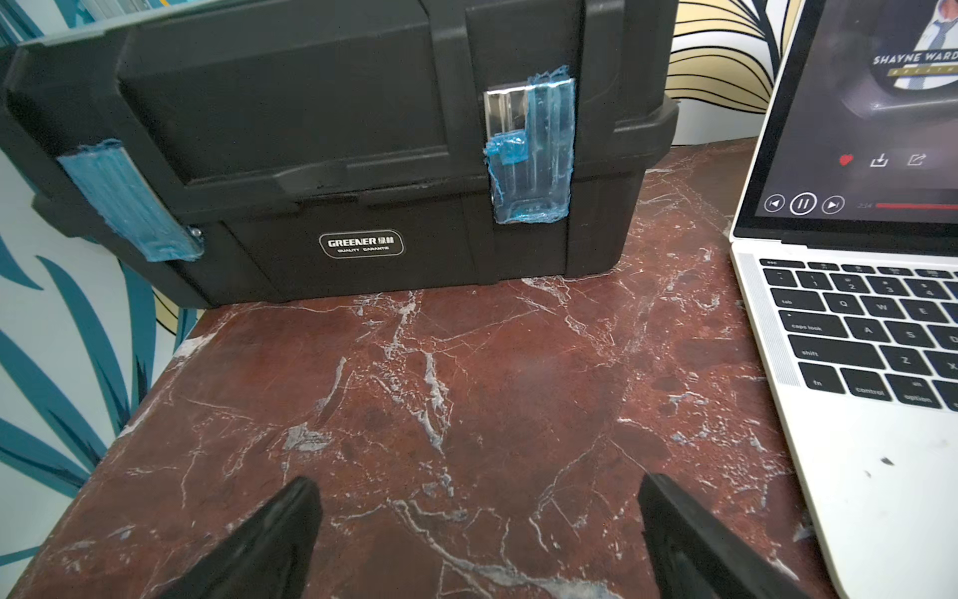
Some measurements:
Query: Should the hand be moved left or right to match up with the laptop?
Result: right
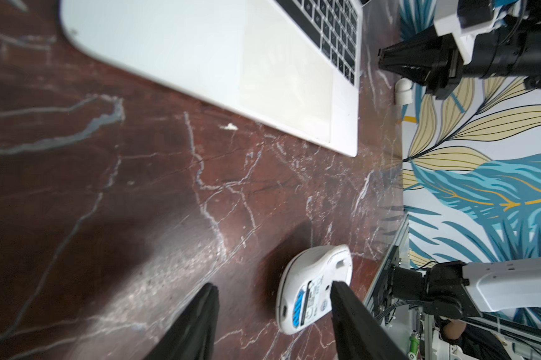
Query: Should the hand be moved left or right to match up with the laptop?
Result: left
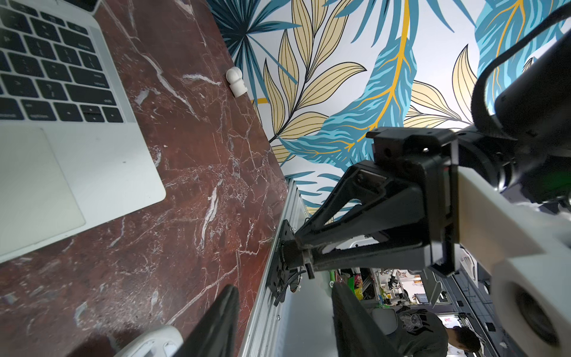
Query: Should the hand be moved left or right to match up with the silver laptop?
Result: left
